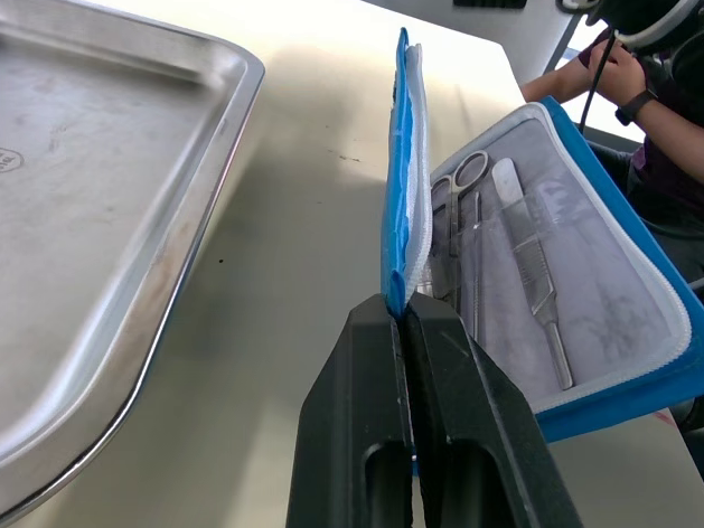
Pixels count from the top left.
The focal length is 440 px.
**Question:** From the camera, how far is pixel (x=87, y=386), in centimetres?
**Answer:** 10.9 centimetres

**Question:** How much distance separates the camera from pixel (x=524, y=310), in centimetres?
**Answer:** 14.7 centimetres

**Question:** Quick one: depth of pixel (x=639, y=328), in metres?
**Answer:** 0.112 metres

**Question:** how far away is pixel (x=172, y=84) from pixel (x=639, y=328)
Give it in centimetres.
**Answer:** 29.1 centimetres

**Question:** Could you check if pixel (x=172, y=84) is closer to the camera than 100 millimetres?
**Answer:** No

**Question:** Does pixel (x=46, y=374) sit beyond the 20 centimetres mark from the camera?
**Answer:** No

